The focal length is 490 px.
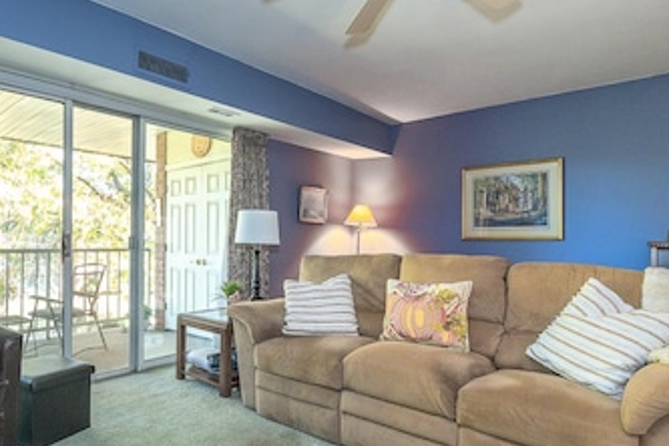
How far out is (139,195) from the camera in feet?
12.4

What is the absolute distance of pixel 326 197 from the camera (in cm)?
578

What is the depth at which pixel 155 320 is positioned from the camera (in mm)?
5142

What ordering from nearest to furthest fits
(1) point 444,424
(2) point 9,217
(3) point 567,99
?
1. (1) point 444,424
2. (2) point 9,217
3. (3) point 567,99

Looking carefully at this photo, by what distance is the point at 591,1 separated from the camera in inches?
126

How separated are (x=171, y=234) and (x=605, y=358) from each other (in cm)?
415

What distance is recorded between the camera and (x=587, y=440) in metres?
1.94

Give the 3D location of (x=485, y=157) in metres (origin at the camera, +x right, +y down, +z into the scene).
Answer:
(1.48, -0.66, 5.43)

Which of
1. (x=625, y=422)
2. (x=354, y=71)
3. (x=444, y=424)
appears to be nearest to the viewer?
(x=625, y=422)

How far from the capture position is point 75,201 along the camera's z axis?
11.3 feet

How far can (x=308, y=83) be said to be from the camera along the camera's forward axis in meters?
4.54

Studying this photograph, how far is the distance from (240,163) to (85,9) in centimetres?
196

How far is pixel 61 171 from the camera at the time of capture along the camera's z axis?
3.25 metres

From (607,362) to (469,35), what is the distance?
7.61ft

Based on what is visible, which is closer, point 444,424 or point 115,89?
point 444,424

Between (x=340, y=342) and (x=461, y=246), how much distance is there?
2.94 m

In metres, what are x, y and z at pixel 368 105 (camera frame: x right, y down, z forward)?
(0.29, -1.22, 5.30)

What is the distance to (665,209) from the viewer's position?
4610mm

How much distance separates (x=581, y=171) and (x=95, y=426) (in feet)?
15.0

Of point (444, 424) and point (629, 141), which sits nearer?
point (444, 424)

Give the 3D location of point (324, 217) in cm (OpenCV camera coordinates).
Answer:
(-18, -4, 571)

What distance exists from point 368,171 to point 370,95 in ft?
4.60

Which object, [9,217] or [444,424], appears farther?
[9,217]
